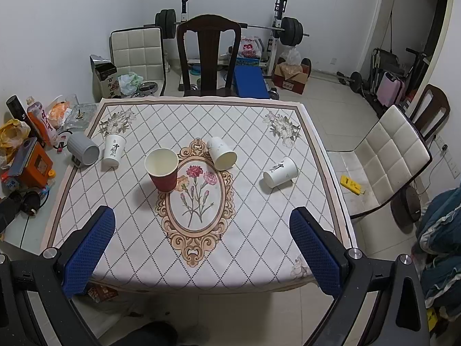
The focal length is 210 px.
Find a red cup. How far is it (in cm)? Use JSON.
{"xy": [162, 161], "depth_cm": 53.7}
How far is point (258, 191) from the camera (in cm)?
59.3
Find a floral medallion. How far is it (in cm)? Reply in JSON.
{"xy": [196, 212], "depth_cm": 55.2}
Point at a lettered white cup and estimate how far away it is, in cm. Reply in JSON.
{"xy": [115, 142], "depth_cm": 63.4}
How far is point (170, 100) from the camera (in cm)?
87.5
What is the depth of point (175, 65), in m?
2.560
